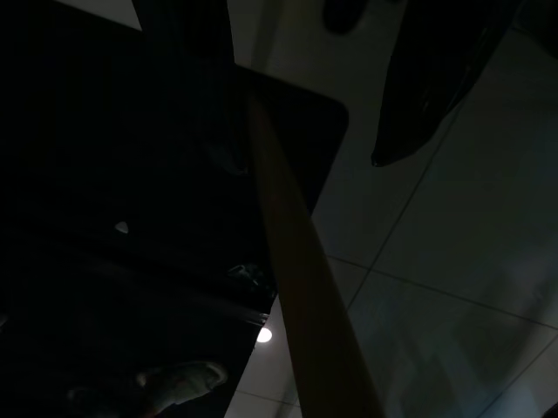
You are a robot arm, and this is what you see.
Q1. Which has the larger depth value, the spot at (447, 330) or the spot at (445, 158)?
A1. The spot at (447, 330) is farther.

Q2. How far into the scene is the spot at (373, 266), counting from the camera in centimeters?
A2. Close to 89.1 centimetres.

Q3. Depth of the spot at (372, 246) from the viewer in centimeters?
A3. 86.8 centimetres, roughly.

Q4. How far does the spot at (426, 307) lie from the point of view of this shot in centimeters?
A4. 93.4 centimetres.

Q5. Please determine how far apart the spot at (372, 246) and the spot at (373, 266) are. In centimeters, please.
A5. roughly 5.7 centimetres

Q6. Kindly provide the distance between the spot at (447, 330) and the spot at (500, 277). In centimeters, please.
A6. ~20.6 centimetres

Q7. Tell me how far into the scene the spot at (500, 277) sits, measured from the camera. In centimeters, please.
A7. The camera is 88.9 centimetres from the spot at (500, 277).

